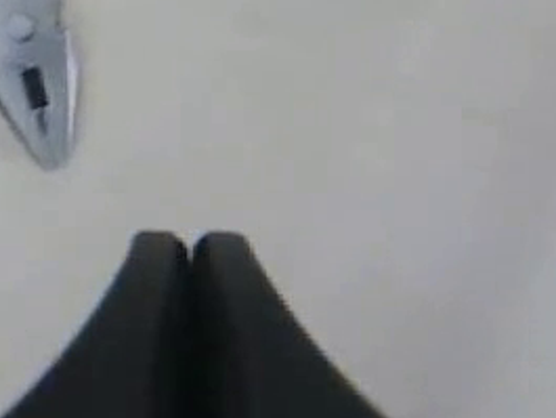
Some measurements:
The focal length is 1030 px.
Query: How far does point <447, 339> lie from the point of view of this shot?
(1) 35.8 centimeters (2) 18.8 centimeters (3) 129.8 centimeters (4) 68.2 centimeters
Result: 1
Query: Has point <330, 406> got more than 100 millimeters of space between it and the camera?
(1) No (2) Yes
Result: 1
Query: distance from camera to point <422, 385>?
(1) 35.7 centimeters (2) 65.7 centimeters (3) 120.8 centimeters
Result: 1
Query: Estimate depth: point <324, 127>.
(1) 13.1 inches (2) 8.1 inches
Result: 1
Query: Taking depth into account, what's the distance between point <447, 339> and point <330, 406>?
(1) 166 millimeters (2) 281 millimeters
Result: 2
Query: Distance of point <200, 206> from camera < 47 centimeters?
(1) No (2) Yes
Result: 2
